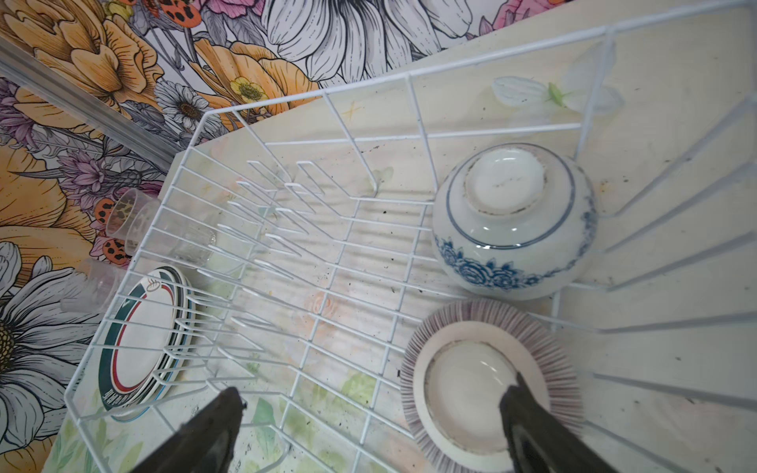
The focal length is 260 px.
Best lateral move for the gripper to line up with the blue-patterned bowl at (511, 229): right.
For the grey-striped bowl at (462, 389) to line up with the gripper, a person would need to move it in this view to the left.
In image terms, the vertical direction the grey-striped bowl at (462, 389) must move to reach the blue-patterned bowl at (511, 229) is up.
